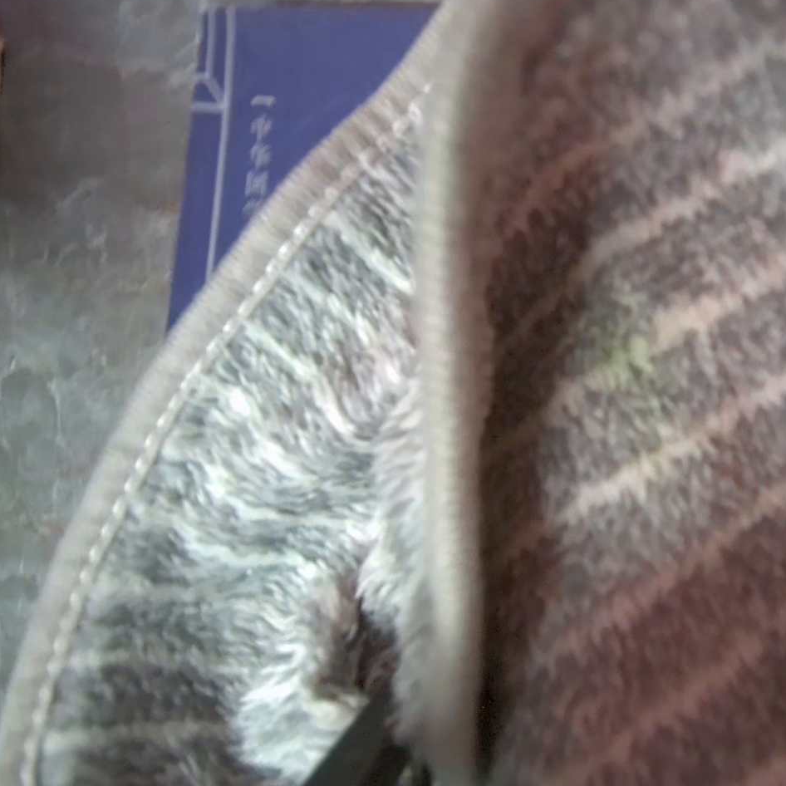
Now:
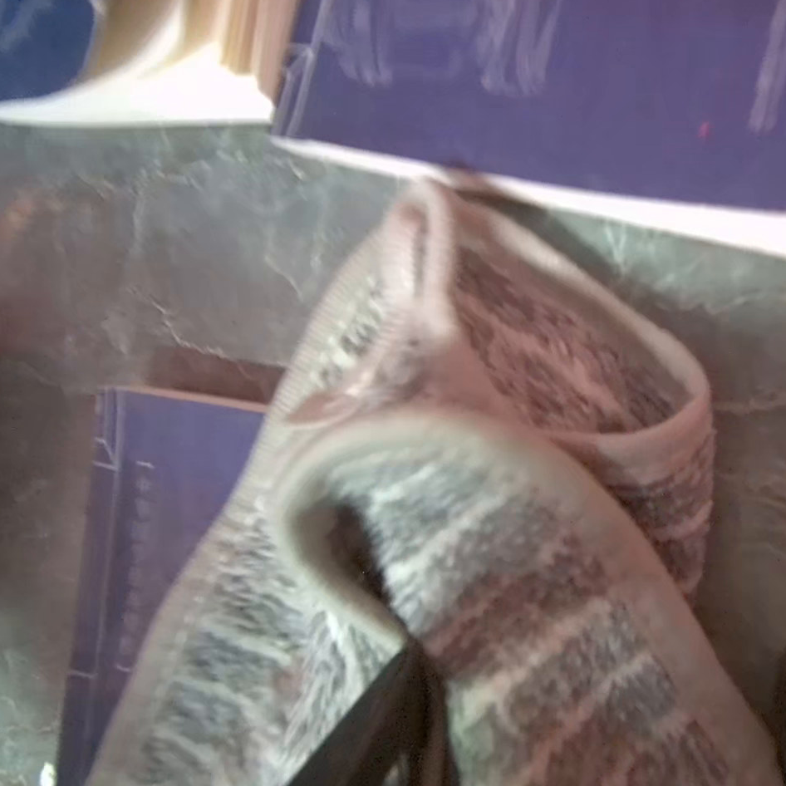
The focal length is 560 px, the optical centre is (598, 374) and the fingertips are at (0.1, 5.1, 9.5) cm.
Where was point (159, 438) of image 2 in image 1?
[282, 64]
